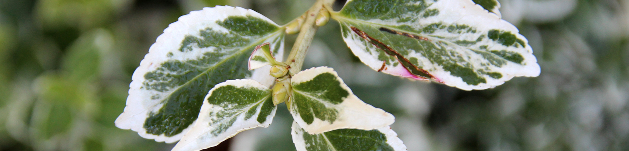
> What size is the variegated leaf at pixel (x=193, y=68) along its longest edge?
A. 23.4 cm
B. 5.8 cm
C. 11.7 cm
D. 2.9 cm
D.
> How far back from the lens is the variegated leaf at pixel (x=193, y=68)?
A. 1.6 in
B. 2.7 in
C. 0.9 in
B.
